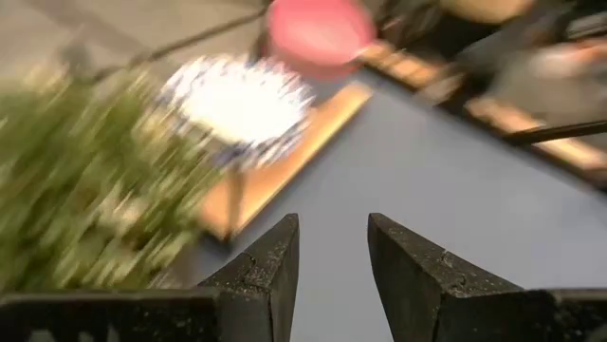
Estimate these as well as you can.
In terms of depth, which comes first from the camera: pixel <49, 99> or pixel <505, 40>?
pixel <49, 99>
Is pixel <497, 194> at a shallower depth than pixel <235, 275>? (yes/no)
no
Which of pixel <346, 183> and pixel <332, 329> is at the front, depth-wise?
pixel <332, 329>
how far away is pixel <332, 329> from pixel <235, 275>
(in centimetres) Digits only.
31.4
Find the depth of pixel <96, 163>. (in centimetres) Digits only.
16.8
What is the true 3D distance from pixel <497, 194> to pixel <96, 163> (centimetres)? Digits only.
60.6
